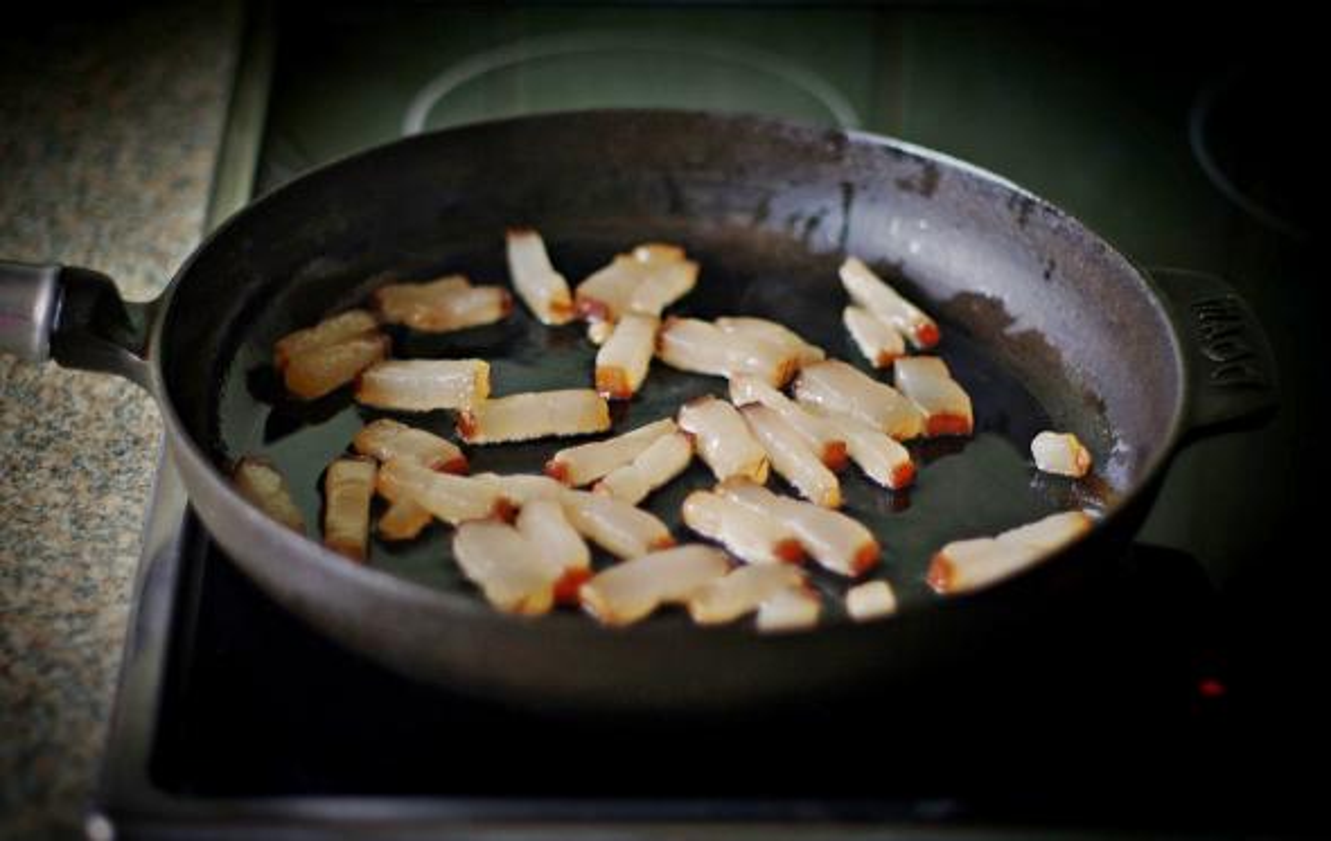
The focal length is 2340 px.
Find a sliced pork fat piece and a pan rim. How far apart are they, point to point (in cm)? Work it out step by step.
Sliced pork fat piece: pixel (813, 528), depth ≈ 65.9 cm
Pan rim: pixel (574, 623), depth ≈ 56.3 cm
Offset in the image plane ≈ 6.6 cm
Depth offset = 65.9 - 56.3 = 9.6 cm
Total distance = √(offset in the image plane² + depth offset²) = √(6.6² + 9.6²) = 11.6 cm
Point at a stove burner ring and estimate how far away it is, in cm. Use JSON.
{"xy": [628, 46], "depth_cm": 93.8}
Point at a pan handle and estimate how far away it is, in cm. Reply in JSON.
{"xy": [1219, 352], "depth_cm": 66.1}
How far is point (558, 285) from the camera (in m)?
0.759
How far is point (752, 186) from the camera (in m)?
0.797
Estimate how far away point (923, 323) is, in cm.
74.8
